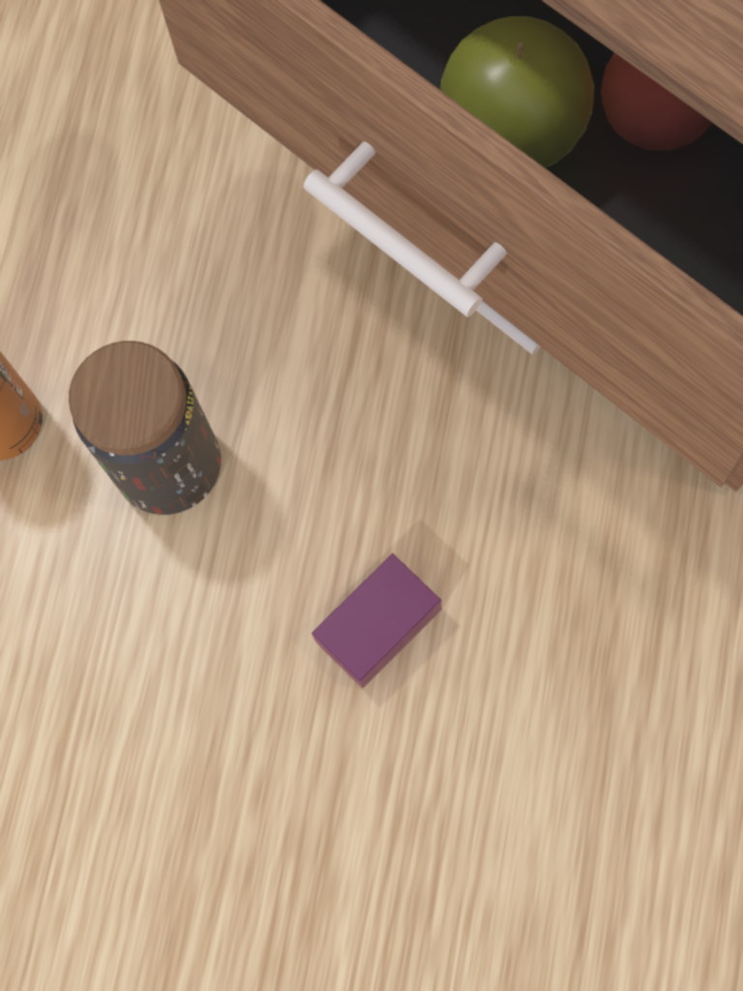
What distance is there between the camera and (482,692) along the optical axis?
880 mm

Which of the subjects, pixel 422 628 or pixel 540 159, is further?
pixel 422 628

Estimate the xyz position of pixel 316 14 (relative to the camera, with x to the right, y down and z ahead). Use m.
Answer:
(-0.024, -0.208, 0.646)

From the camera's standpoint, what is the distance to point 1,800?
0.877m

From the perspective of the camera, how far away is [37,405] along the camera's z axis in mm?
928

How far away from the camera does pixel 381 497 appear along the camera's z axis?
91.7 centimetres

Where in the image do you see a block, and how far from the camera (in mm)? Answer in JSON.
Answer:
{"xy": [377, 620], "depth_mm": 867}

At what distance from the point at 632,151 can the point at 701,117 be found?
0.049m

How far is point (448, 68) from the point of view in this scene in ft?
2.433

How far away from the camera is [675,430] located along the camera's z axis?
28.03 inches

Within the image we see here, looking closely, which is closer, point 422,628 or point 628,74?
point 628,74

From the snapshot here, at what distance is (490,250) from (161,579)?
0.332m

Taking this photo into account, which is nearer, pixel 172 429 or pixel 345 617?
pixel 172 429

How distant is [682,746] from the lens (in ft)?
2.840

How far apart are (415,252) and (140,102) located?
393 mm

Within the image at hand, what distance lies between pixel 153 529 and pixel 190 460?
0.084 m

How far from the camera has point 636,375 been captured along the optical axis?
69.3 centimetres

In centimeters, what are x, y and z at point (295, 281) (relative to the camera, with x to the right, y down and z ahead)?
(-4.9, -13.8, 96.1)
